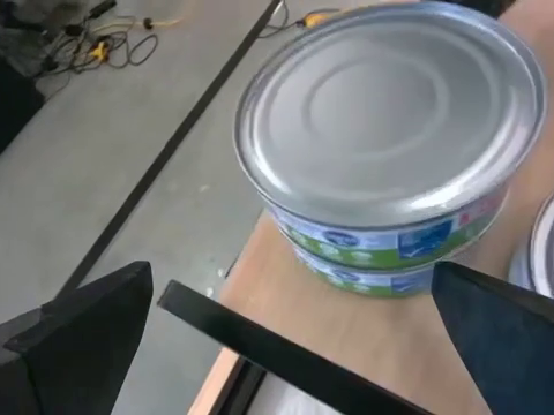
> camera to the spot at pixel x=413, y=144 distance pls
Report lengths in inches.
3.6 inches
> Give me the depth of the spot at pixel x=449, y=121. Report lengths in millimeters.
93 millimeters
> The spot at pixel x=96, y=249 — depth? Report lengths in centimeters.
150.0 centimeters
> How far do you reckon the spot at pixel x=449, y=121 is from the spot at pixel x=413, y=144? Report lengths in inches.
0.4 inches
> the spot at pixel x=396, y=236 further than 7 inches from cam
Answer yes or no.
no
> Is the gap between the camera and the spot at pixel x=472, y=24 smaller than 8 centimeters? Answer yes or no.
no
